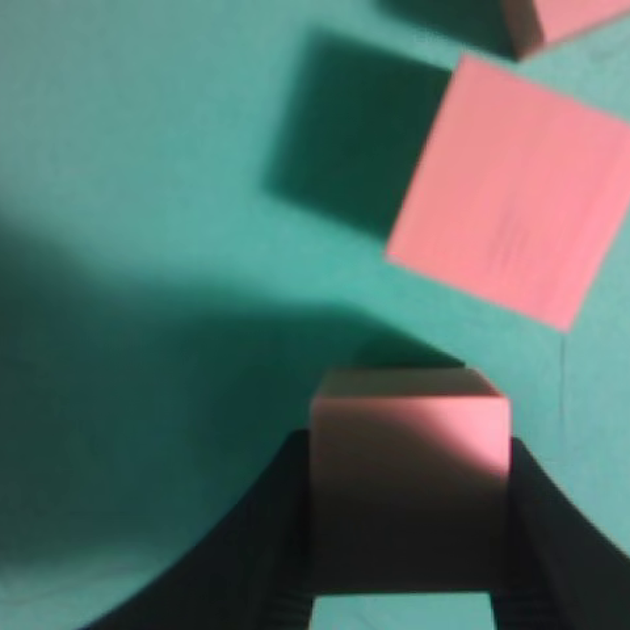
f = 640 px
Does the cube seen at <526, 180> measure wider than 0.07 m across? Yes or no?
No.
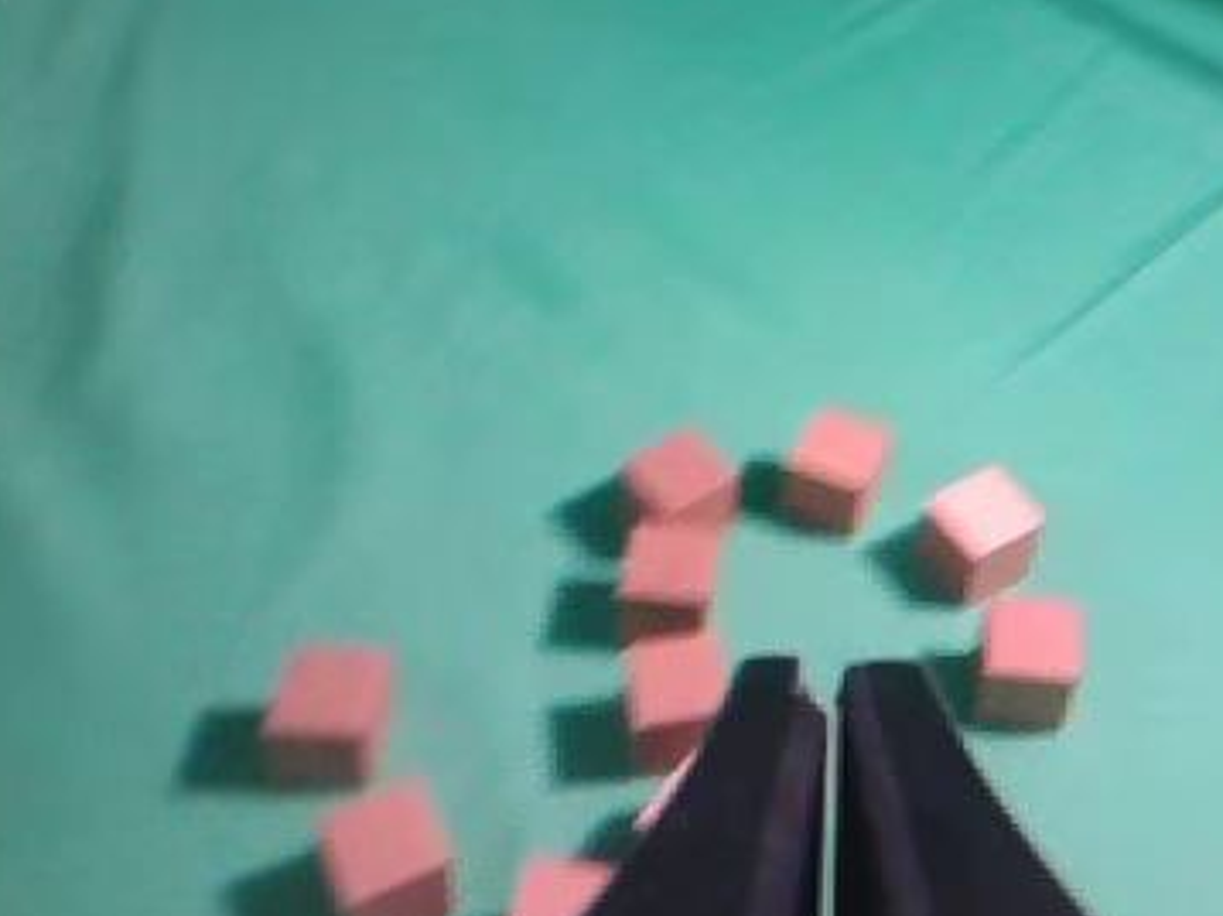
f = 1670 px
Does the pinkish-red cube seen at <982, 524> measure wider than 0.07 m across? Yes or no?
No.
